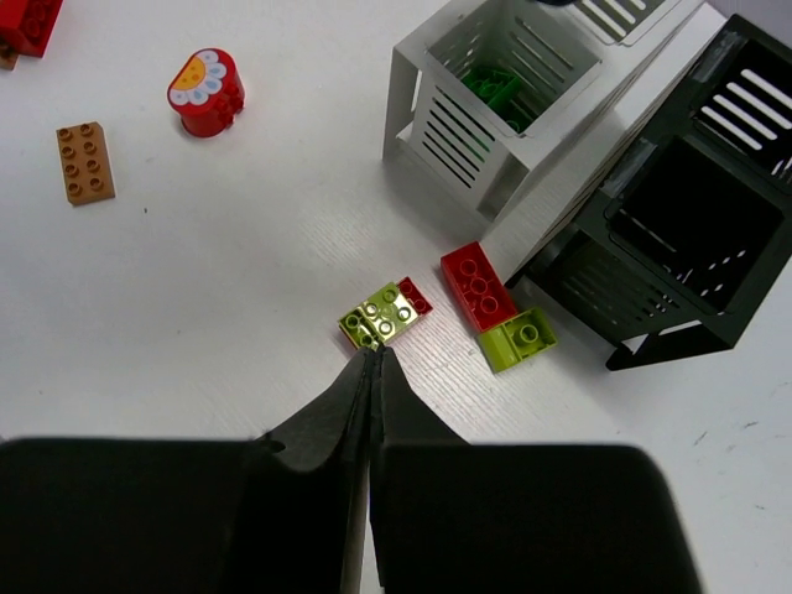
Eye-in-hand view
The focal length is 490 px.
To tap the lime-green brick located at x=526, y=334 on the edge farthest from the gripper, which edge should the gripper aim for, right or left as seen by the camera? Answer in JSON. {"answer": "right"}
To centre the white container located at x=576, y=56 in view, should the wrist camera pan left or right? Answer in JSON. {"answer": "right"}
